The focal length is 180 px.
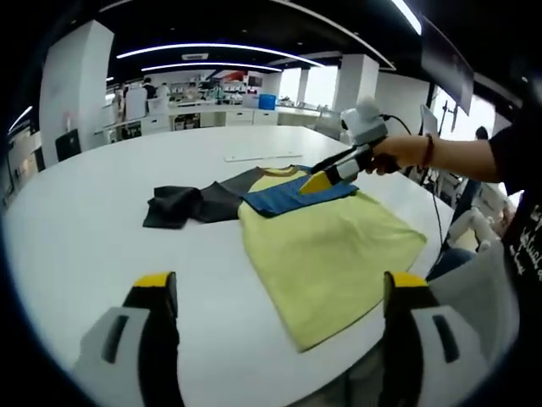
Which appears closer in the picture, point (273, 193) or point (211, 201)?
point (211, 201)

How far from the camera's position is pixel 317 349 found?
0.143m

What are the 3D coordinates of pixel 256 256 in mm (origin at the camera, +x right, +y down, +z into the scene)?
(-33, 84, 253)

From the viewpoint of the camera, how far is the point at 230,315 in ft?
0.561

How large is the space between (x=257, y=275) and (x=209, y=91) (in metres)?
6.179

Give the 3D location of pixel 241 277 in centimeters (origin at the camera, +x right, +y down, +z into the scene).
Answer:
(-5.0, 10.5, 22.1)

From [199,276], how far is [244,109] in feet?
8.128

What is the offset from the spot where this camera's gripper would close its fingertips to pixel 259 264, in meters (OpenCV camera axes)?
(-0.025, 0.043, 0.117)

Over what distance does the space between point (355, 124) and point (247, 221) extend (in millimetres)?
249

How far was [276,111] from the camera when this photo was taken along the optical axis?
2.497 meters

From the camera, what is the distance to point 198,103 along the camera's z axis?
13.756 ft

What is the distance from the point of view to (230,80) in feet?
16.518

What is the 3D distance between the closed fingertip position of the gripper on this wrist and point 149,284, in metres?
0.088

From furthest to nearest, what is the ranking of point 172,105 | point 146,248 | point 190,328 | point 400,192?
1. point 172,105
2. point 400,192
3. point 146,248
4. point 190,328

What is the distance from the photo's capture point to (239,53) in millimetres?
4658

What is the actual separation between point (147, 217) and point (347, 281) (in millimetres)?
363

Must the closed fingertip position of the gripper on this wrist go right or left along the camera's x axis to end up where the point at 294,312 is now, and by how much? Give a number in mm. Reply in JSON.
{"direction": "right", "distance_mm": 21}

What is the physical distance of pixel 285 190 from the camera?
1.376 ft

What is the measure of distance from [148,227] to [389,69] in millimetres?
6051

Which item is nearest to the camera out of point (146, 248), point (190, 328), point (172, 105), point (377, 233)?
point (190, 328)

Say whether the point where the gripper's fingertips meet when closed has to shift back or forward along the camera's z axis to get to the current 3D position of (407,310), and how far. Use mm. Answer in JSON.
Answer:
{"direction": "back", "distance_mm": 72}

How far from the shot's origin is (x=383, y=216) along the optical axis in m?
0.380

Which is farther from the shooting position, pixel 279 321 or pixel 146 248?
pixel 146 248

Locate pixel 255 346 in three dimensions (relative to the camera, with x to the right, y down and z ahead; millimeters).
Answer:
(-25, 158, 143)

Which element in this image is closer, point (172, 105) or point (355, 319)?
point (355, 319)

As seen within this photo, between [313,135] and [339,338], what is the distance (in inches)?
42.93

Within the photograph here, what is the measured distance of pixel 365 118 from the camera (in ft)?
0.814
